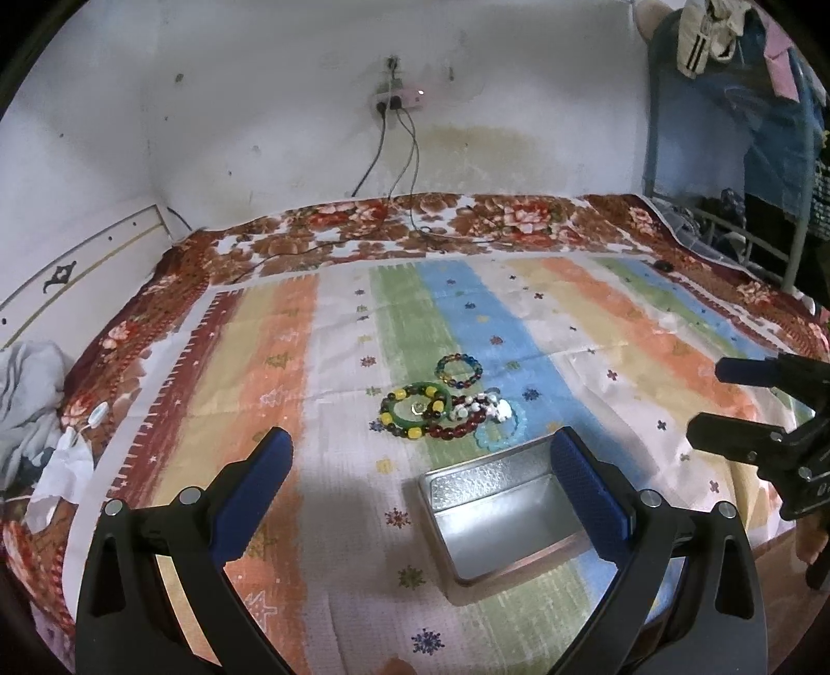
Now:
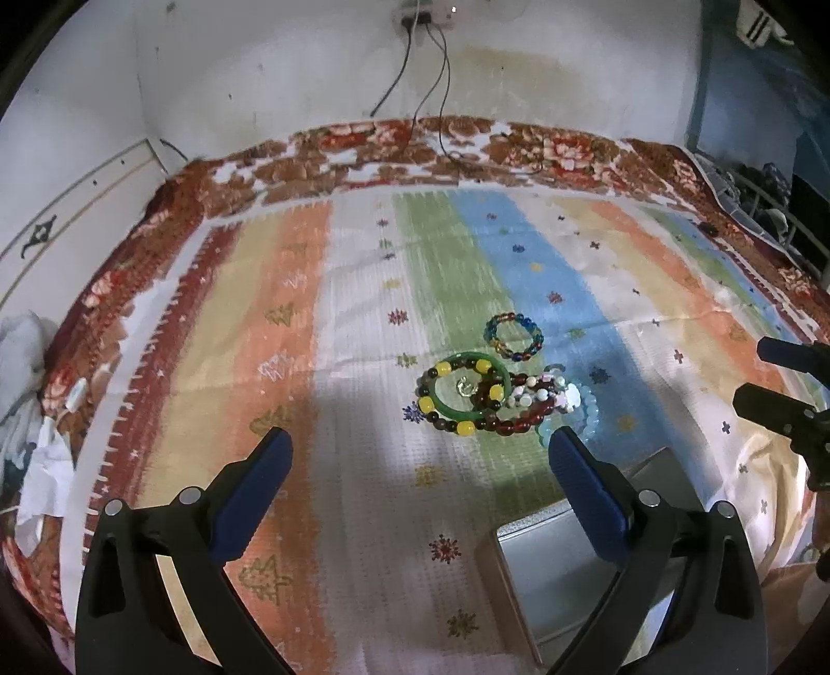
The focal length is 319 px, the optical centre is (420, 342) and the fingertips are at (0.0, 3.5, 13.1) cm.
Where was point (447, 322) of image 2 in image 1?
[406, 363]
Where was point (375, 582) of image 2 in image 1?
[341, 541]
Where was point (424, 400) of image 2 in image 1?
[384, 415]
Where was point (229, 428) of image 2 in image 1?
[234, 441]
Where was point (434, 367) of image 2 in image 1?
[393, 392]
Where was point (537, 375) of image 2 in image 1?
[474, 395]
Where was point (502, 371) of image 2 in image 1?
[445, 393]
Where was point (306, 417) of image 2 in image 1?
[296, 430]
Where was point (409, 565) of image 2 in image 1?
[368, 529]
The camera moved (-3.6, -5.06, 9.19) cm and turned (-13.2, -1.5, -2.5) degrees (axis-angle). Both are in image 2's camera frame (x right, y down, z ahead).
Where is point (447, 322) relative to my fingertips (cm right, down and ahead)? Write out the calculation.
In image 1: (406, 363)
Lens distortion: small
With the camera's turn undone = (406, 363) rotated by (13.2, 1.5, 2.5) degrees = (415, 289)
Shift in y = 289 - 322 = -33 px
Pixels from centre = 289 - 342 = -53 px
Depth = (focal length * move down - pixels from centre * move ahead) / shift = (319 * (-5.06) - (-53) * 9.19) / (-33) = (-1614.14 - (-487.07)) / (-33) = -1127.07 / (-33) = 34.2 cm
Right of the camera = (x - centre x) * depth / focal length = (447 - 420) * 34.2 / 319 = 2.9 cm
Down from the camera = (y - centre y) * depth / focal length = (322 - 342) * 34.2 / 319 = -2.1 cm
Offset = (right, down, depth) - fingertips = (2.9, -2.1, 34.2) - (0.0, 3.5, 13.1) = (2.9, -5.6, 21.1) cm
Between the fingers? no
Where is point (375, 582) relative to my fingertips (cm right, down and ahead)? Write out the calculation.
In image 1: (341, 541)
Lens distortion: too large to triangulate
Depth by eye ≈ 16.6 cm
Right of the camera ≈ -3.0 cm
Down from the camera ≈ 15.9 cm
Offset = (right, down, depth) - fingertips = (-3.0, 15.9, 16.6) - (0.0, 3.5, 13.1) = (-3.0, 12.4, 3.5) cm
Between the fingers? no
